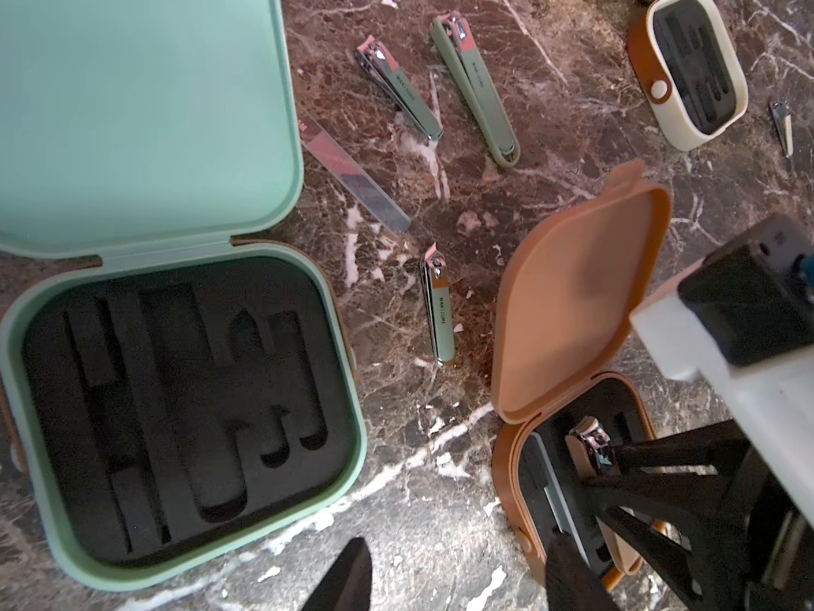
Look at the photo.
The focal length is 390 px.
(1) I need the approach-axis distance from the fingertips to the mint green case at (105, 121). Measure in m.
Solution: 0.079 metres
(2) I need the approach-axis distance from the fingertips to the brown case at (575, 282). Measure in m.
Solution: 0.105 metres
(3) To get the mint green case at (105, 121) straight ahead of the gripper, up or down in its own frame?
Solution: up
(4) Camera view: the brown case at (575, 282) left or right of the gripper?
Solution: right
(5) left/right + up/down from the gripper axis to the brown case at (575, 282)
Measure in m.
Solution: right: 0.054 metres; up: 0.029 metres
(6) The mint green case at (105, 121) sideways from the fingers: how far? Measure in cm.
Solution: left: 11.3 centimetres
